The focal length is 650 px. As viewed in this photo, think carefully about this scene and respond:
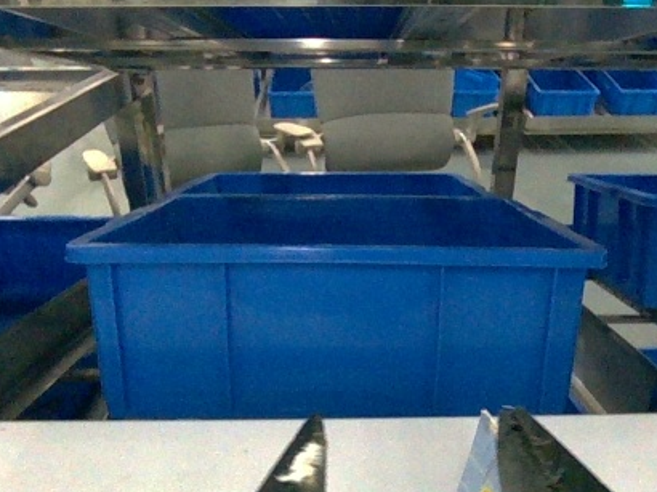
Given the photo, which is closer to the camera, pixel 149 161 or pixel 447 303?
pixel 447 303

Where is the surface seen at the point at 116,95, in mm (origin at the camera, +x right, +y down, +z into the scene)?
(-343, -243, 1083)

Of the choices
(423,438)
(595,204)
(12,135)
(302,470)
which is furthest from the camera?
(595,204)

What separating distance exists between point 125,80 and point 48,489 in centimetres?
79.5

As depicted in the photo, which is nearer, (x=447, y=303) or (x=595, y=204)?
(x=447, y=303)

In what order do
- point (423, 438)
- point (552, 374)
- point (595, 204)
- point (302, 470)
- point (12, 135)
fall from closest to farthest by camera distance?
1. point (302, 470)
2. point (423, 438)
3. point (552, 374)
4. point (12, 135)
5. point (595, 204)

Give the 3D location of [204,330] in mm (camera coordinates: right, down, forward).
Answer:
(-110, 76, 579)

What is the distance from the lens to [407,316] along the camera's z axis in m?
0.568

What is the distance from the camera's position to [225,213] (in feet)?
2.913

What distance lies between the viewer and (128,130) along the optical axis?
1150 millimetres

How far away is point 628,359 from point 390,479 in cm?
31.7

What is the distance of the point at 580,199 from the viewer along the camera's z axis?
1.149 m

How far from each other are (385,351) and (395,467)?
0.130 metres

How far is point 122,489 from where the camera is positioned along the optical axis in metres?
0.458

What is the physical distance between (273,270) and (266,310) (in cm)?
3.8

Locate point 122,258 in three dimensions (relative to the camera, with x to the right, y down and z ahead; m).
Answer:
(-0.174, 0.012, 0.558)

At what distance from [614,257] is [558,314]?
0.519 meters

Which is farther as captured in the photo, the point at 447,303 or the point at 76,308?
the point at 76,308

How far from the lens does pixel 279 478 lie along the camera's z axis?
0.263 feet

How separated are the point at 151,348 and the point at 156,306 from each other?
1.60 inches

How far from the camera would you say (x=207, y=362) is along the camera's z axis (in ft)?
1.923

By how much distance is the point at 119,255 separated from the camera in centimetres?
55.7

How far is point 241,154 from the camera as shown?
5.838 feet
